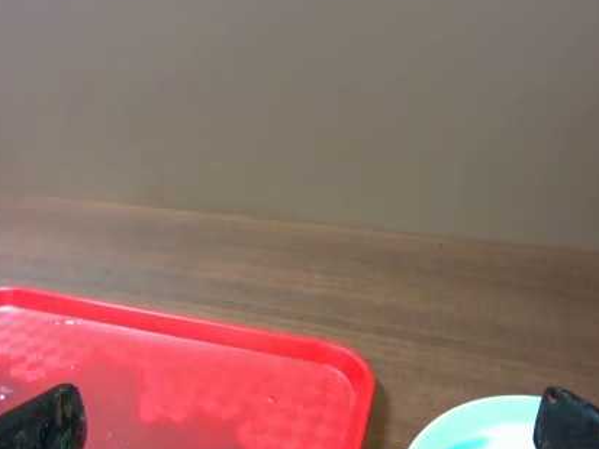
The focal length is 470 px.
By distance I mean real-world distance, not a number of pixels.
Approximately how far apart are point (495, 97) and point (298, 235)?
0.289 m

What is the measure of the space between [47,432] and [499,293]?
0.475 m

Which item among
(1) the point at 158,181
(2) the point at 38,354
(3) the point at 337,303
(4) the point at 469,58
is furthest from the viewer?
(1) the point at 158,181

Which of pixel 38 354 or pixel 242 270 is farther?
pixel 242 270

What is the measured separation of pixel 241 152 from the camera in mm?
646

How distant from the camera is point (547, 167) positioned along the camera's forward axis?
54.6 centimetres

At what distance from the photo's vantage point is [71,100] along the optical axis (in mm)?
688

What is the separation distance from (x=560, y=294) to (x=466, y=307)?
107mm

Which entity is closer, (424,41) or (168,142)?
(424,41)

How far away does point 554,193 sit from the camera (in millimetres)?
555

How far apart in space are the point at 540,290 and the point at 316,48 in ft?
1.224

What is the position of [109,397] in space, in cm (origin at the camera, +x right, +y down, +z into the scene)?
(-14.3, 13.1, 35.3)

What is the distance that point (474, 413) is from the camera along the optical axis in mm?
296

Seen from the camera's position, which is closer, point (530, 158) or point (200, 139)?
point (530, 158)

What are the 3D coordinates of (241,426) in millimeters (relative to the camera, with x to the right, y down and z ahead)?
(-40, 141, 325)

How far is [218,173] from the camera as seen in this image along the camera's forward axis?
66.8cm

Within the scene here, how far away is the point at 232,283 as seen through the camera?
1.674 feet

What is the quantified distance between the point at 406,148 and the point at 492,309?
22.5 cm

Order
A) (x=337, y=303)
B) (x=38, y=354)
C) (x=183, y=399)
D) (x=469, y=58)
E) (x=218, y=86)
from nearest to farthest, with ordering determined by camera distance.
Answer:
(x=183, y=399), (x=38, y=354), (x=337, y=303), (x=469, y=58), (x=218, y=86)

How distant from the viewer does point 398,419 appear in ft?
1.084

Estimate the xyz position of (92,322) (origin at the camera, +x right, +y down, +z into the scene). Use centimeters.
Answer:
(-19.4, 9.2, 44.2)

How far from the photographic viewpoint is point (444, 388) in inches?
14.07

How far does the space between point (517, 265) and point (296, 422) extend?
343 millimetres
